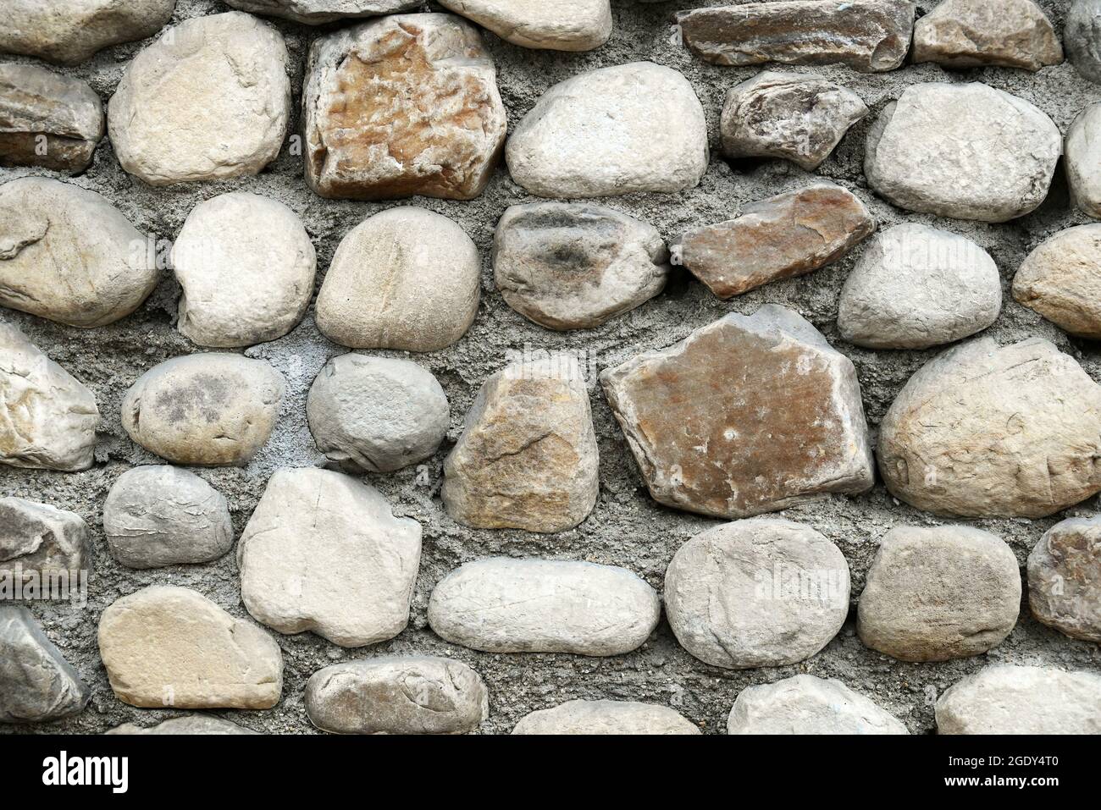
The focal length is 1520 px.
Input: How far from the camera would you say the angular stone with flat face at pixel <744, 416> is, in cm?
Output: It's roughly 138 cm from the lens.
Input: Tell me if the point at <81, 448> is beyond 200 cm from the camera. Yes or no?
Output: No.
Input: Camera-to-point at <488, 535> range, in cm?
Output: 142 cm.
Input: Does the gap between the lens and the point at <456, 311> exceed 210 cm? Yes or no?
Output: No.
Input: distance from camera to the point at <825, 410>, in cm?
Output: Estimated at 137 cm.
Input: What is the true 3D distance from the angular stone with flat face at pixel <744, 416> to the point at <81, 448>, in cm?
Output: approx 61 cm
